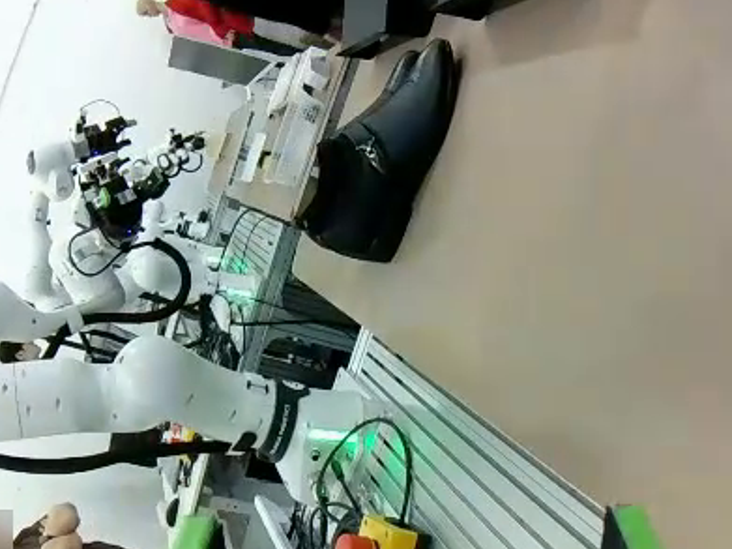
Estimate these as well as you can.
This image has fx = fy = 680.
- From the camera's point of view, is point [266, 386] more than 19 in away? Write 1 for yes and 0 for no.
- 1
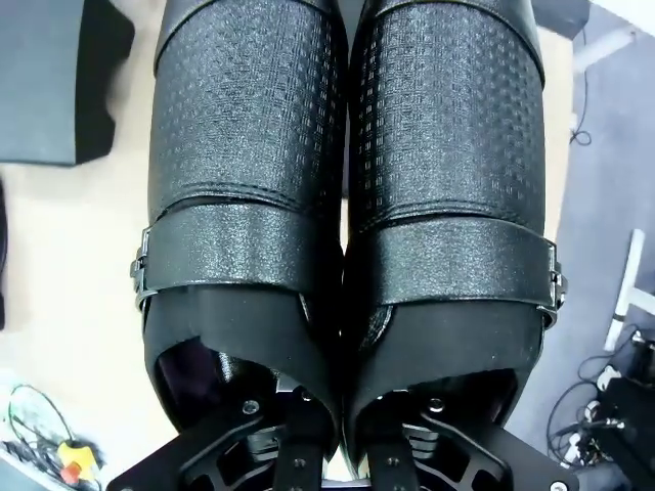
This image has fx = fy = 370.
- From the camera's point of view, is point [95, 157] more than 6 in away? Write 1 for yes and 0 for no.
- 1
